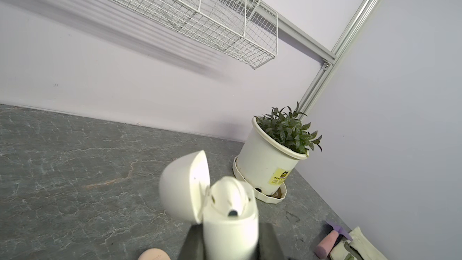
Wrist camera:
The true width of the lid at 185,176 is 2 cm.
